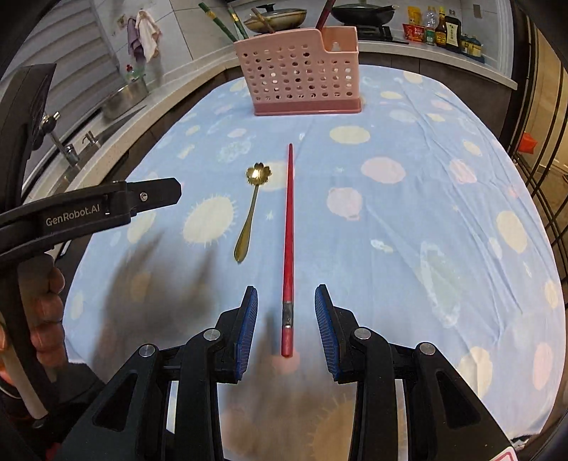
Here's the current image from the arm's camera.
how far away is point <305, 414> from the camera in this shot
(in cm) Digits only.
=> 10.5
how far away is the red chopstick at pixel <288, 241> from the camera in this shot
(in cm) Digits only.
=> 18.5
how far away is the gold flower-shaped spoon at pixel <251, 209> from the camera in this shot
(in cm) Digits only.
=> 21.8
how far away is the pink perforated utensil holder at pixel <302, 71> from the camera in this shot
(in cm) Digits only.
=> 26.4
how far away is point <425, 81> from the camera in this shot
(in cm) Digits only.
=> 36.8
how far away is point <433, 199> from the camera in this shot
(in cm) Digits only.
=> 18.1
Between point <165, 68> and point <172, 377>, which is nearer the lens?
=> point <172, 377>
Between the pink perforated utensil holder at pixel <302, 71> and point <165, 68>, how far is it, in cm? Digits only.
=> 94.0
